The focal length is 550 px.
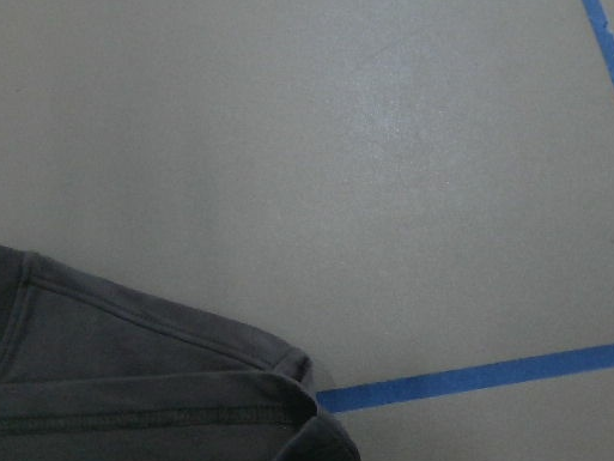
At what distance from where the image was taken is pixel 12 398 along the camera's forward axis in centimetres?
25.3

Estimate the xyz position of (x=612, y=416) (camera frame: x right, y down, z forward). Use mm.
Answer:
(133, 81, 236)

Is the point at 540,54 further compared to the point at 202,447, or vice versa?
the point at 540,54

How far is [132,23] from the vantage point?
323 millimetres

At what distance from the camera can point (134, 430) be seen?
0.800 feet

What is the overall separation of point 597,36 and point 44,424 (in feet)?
1.127

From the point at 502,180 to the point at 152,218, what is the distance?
0.177 m

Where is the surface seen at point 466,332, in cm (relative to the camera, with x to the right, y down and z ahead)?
(7.3, 4.7, 25.2)

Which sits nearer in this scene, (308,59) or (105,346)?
(105,346)

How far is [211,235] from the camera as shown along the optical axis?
27.6 centimetres

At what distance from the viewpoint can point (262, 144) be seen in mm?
292

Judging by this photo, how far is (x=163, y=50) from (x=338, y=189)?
13.0cm

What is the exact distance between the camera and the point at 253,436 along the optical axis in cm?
24.1

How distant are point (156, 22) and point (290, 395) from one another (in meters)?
0.223

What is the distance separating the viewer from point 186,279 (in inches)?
10.61

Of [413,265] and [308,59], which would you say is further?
[308,59]

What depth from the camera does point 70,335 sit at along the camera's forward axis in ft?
0.859

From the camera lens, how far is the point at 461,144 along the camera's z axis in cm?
28.5

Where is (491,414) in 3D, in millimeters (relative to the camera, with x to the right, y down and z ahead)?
(81, 81, 239)

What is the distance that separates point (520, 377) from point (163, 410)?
158 mm

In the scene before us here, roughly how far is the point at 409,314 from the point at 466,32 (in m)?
0.166
